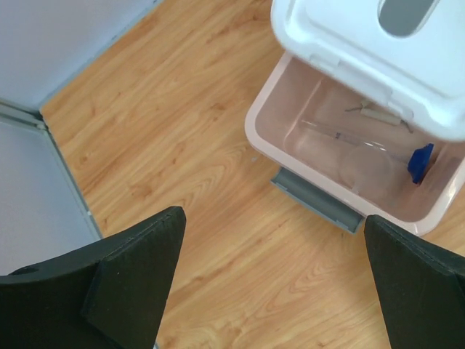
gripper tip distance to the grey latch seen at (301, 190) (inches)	7.0
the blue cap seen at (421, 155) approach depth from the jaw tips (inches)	7.3
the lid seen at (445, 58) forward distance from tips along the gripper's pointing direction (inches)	5.7
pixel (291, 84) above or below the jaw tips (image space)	above
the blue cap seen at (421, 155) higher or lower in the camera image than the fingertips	higher
